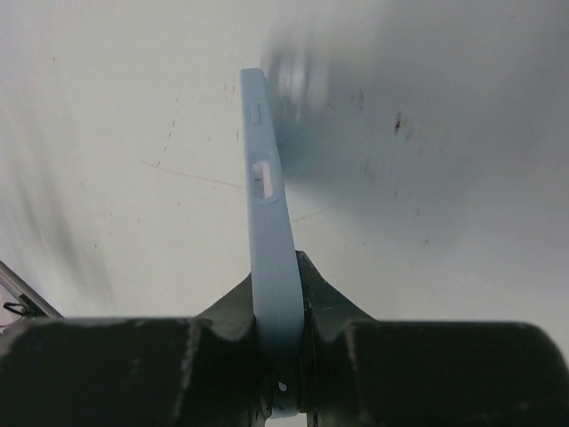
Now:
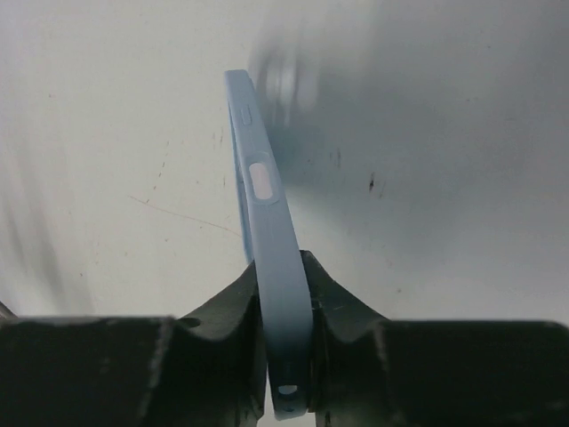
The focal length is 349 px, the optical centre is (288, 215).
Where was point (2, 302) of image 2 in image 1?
[22, 279]
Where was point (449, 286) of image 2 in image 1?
[483, 233]
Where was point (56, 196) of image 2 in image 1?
[66, 166]
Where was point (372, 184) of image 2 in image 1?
[398, 125]
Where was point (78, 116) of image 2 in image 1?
[84, 79]
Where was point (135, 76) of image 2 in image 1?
[140, 27]
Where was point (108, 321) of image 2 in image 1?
on the gripper
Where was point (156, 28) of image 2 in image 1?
out of view
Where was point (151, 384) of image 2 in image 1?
on the gripper
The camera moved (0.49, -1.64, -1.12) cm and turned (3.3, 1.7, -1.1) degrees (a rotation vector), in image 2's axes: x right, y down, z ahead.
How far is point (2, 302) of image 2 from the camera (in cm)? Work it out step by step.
In image 1: (22, 279)
Lens distortion: small
Corrected for the turn = (22, 279) rotated by (-3.3, -1.7, 1.1) degrees = (0, 296)
Parallax in y = 296 - 302 = -6 px, too small to triangulate
Estimated depth ~ 72.8 cm
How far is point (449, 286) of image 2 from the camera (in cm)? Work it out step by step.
In image 1: (483, 233)
Lens distortion: small
Corrected for the turn = (483, 233) rotated by (-3.3, -1.7, 1.1) degrees = (470, 256)
Parallax in y = 256 - 286 = -30 px
Pixels from centre = 256 - 215 = 41 px
Depth = (focal length * move down - pixels from centre * move ahead) / parallax = (349 * (-1.64) - 41 * (-1.12)) / (-30) = (-572.36 - (-45.92)) / (-30) = -526.44 / (-30) = 17.5 cm
